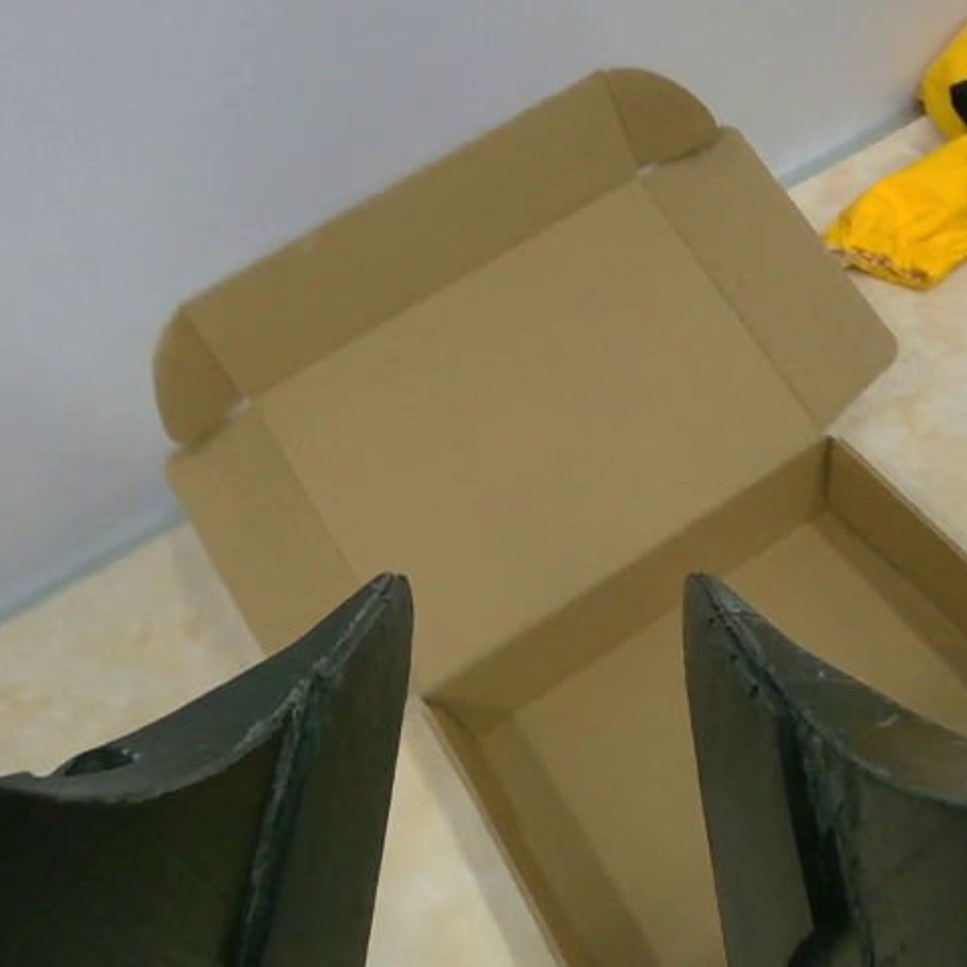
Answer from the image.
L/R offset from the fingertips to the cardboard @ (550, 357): 3mm to the right
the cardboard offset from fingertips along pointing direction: 267mm
